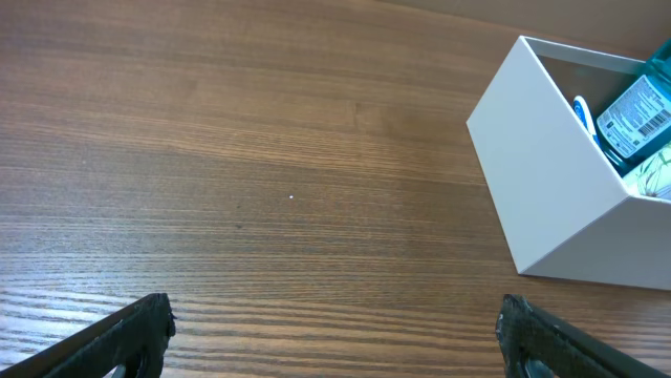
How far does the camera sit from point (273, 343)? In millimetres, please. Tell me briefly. Looks like 200 millimeters.
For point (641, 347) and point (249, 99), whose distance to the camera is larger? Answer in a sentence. That would be point (249, 99).
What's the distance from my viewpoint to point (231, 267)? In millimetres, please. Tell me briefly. Depth: 225 millimeters.
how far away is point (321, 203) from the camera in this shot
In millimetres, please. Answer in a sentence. The depth is 272 millimeters.
